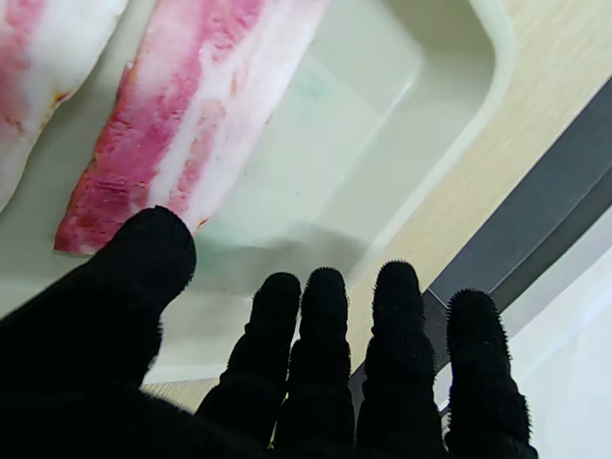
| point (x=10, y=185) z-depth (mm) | 120 |
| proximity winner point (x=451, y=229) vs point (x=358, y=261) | point (x=358, y=261) |
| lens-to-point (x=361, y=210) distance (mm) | 226 |
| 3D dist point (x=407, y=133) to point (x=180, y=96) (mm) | 130 |
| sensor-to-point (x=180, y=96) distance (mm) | 130 |
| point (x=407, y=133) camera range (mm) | 209 |
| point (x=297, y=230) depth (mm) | 232 |
